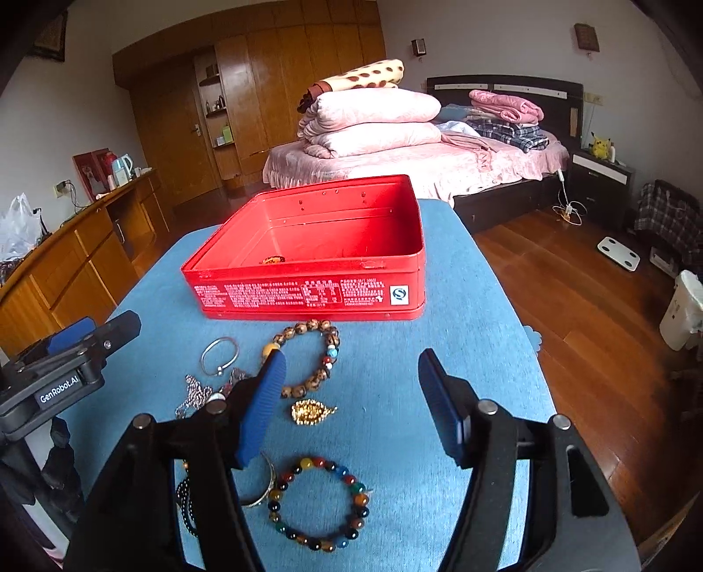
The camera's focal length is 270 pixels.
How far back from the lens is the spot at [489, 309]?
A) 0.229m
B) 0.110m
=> A
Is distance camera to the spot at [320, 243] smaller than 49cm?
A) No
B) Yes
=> B
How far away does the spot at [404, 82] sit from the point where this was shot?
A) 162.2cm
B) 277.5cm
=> B
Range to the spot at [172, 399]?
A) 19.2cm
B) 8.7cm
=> A
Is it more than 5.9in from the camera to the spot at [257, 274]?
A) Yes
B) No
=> A
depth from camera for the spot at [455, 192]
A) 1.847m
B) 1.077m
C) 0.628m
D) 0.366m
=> B
